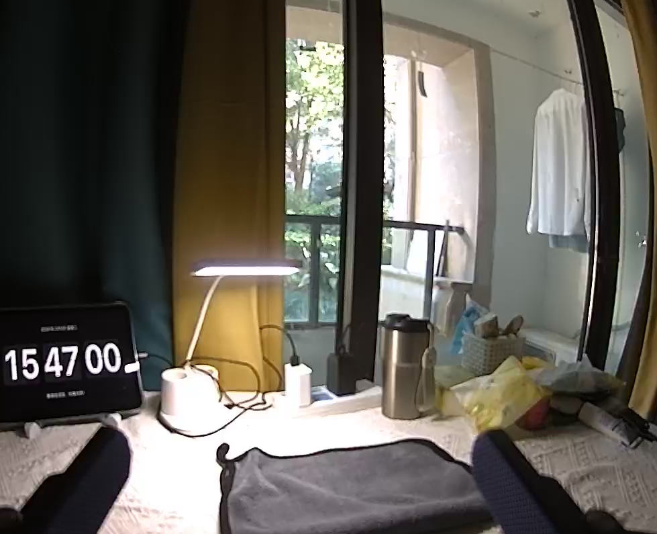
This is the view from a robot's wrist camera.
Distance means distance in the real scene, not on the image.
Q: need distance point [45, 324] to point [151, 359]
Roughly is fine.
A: Around 19 centimetres.
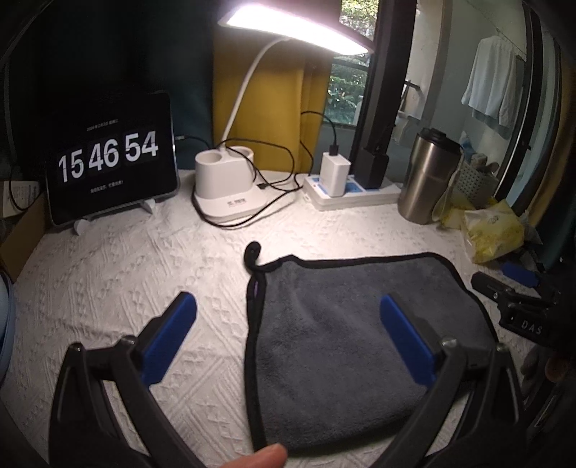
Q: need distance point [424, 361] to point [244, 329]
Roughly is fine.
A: Around 16 centimetres.
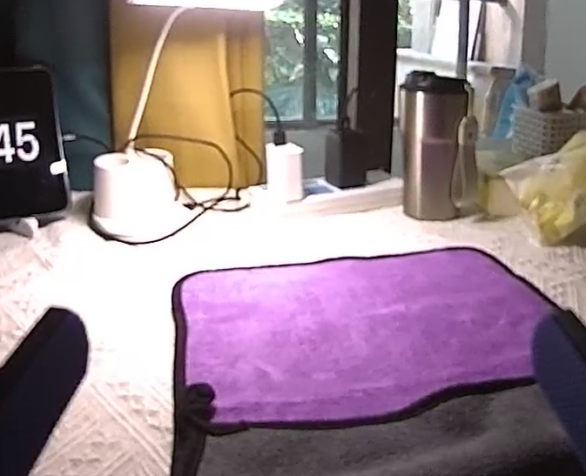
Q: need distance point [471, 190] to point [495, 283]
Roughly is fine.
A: Around 17 centimetres.
